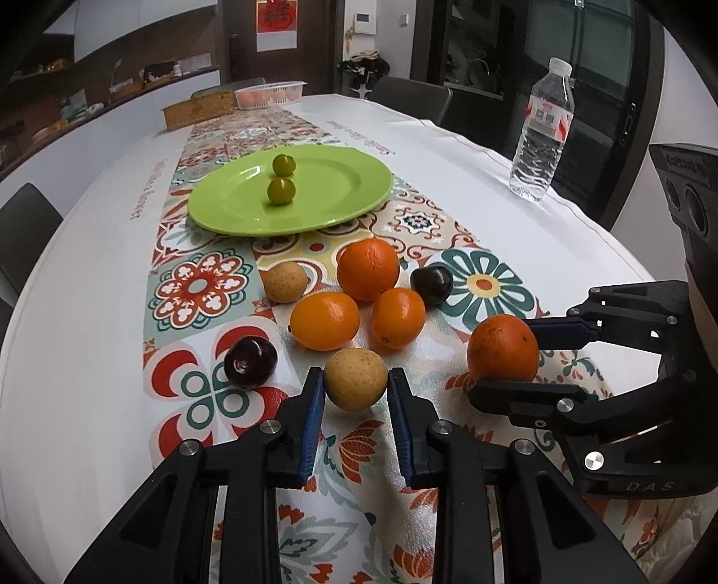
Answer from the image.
the spot at pixel column 203, row 366 z-depth: 5.7in
closer: the spot at pixel column 268, row 294 or the spot at pixel column 430, row 256: the spot at pixel column 268, row 294
the spot at pixel column 525, row 446 depth value: 2.5in
true distance the spot at pixel column 261, row 276 to the spot at pixel column 492, row 373: 6.4in
